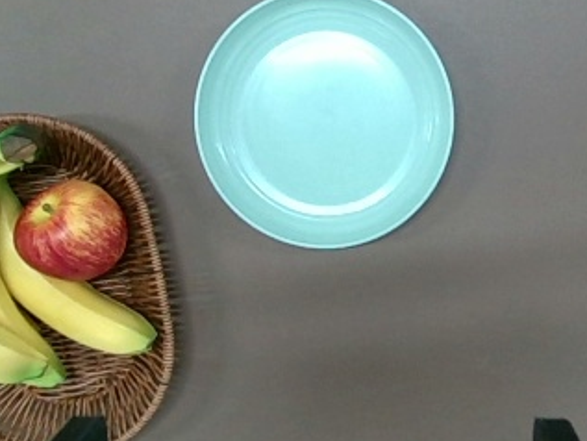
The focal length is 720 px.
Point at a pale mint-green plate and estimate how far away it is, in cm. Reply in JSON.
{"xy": [323, 102], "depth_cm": 56.1}
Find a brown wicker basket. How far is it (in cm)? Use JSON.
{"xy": [15, 417], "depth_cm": 58.6}
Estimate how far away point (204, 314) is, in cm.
58.9
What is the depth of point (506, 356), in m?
0.576
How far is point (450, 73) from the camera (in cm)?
56.0
